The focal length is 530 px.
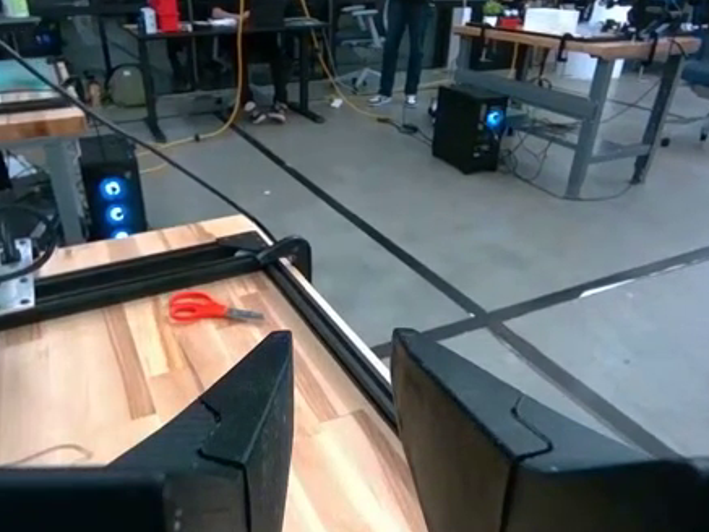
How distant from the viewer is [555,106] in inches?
128.19

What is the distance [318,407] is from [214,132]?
408.7cm

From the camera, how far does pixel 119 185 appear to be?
86.21 inches

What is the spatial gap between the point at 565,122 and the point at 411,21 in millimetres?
1752

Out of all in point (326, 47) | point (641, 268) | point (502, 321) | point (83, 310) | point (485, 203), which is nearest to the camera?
point (83, 310)

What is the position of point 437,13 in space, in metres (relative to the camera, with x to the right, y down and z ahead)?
(0.792, -2.456, 5.254)

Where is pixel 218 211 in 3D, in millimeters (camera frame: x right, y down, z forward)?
(-758, -301, 2878)

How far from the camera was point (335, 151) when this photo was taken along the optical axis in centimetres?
391.8

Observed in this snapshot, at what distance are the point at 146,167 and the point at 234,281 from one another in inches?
121.75

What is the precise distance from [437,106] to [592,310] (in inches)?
79.14

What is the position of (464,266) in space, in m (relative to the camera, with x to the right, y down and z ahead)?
(0.497, 0.004, 2.491)

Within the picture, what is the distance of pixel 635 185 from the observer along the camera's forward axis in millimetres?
3465

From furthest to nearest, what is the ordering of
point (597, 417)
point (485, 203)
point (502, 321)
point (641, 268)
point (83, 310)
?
point (485, 203) > point (641, 268) > point (502, 321) > point (597, 417) > point (83, 310)

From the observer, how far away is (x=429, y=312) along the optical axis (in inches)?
84.80

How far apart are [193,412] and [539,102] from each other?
3.62 meters

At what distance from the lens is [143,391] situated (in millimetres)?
494

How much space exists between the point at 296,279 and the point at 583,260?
223.5 cm

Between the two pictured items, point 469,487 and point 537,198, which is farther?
point 537,198

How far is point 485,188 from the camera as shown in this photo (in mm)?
3349

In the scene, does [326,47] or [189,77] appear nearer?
[189,77]

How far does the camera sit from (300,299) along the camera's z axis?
2.068ft

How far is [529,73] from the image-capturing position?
3725 mm

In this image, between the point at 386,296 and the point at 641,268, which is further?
the point at 641,268
